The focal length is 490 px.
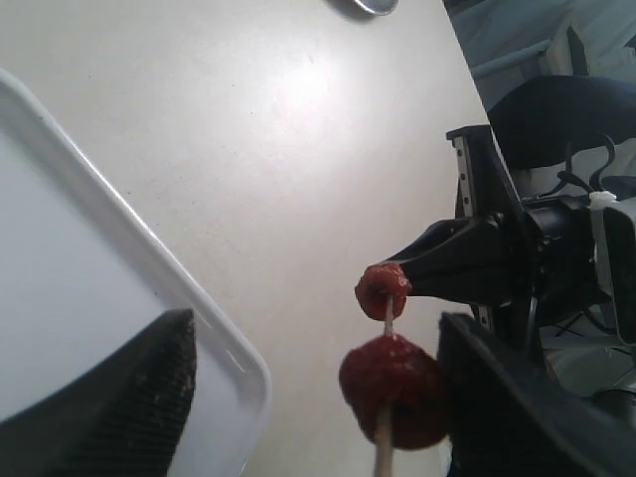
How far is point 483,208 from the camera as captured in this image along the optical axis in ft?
0.799

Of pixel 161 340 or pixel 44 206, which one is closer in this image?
pixel 161 340

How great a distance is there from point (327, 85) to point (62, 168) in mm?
268

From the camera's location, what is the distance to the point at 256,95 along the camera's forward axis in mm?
379

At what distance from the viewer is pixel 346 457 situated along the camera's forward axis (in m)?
0.384

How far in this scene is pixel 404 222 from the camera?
52.5 centimetres

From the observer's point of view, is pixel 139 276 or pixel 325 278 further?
pixel 325 278

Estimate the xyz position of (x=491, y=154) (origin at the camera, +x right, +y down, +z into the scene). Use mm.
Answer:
(86, -30, 241)

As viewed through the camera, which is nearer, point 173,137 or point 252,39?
point 173,137

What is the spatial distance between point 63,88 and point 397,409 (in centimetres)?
24.4

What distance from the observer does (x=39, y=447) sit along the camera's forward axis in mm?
63

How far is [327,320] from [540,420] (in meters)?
0.327

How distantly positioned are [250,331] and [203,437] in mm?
71

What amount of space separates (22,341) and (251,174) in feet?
0.598

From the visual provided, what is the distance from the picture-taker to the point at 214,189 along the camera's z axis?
0.329 m

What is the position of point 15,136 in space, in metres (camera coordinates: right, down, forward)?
(-0.144, -0.038, 0.237)

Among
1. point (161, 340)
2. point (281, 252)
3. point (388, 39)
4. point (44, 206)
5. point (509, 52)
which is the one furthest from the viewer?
point (509, 52)

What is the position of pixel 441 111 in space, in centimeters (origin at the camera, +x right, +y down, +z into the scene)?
(16.7, -14.0, 65.7)

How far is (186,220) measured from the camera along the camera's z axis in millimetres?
307

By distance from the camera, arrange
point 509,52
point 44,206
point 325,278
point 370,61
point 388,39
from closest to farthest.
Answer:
point 44,206
point 325,278
point 370,61
point 388,39
point 509,52

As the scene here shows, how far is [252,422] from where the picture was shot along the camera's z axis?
314 mm

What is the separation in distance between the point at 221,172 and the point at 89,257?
0.110 m

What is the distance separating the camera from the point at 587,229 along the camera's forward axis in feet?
0.799
